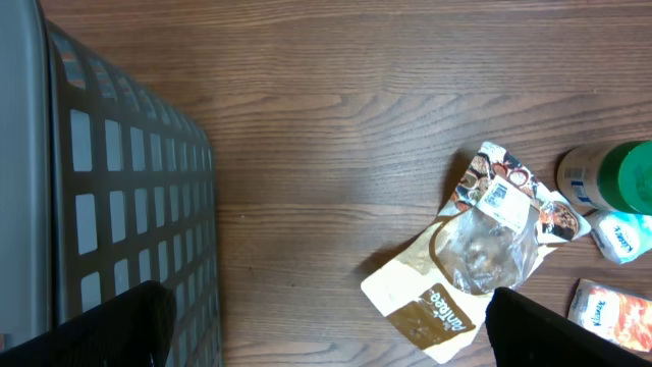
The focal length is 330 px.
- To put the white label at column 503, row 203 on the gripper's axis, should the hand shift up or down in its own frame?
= down
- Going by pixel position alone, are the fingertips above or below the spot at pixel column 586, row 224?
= below
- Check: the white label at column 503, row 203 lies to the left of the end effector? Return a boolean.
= false
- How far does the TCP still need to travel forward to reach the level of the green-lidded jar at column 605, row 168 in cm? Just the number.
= 19.9
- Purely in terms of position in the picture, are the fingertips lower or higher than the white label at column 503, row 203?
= lower
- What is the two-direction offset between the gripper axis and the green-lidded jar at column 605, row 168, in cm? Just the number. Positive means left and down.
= (-24.9, 4.4)
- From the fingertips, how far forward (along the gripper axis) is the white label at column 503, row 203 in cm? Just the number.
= 20.9
